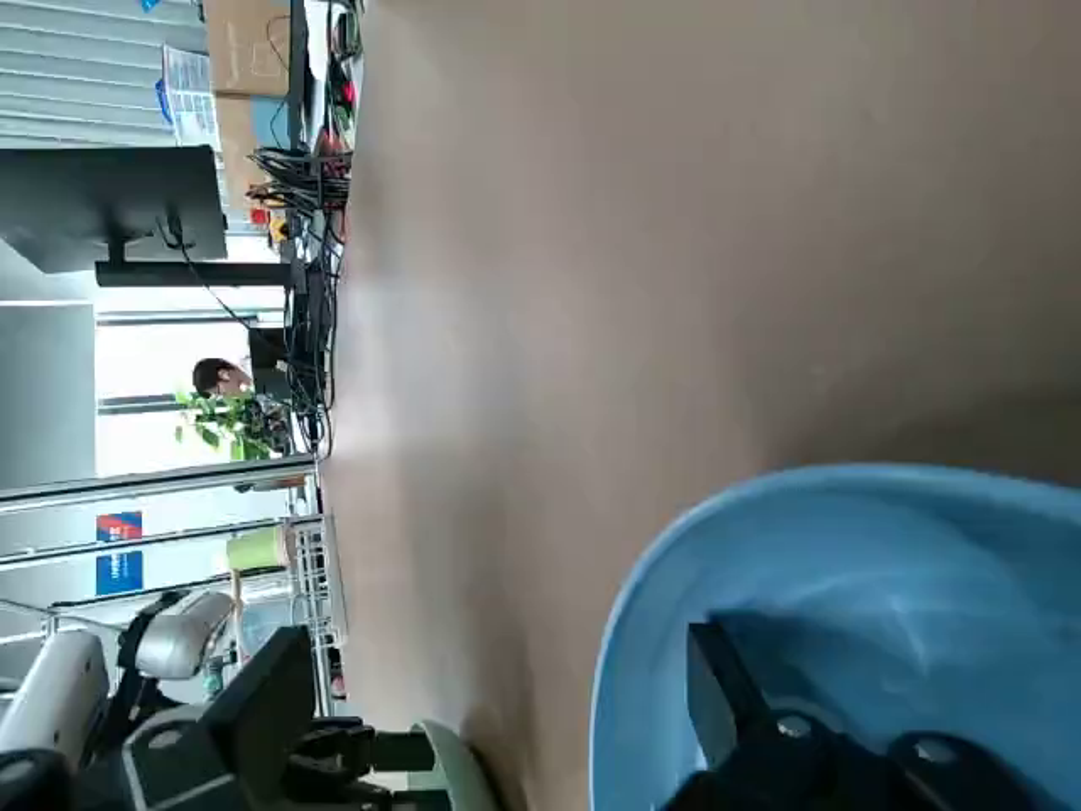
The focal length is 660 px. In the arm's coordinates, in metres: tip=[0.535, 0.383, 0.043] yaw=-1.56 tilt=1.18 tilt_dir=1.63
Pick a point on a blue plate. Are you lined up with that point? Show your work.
Blue plate: at (879, 558)
Going straight down, the gripper lands at: (684, 599)
Gap right in the picture: about 0.062 m
Gap up in the picture: about 0.035 m
Picture right, in the arm's axes = (cos(yaw), sin(yaw)) = (cos(-1.56), sin(-1.56)) = (0.011, -1.000)
Picture up, in the arm's axes = (-sin(yaw), cos(yaw)) = (1.000, 0.011)
Move = gap right * picture right + gap up * picture up = 0.062 * (0.011, -1.000) + 0.035 * (1.000, 0.011) = (0.036, -0.062) m
Goal = tip + move = (0.535, 0.383) + (0.036, -0.062) = (0.571, 0.321) m
Distance to move = sqrt(0.036^2 + (-0.062)^2) = 0.072 m
Lined up (within 0.02 m)? 0.072 >= 0.02, so no
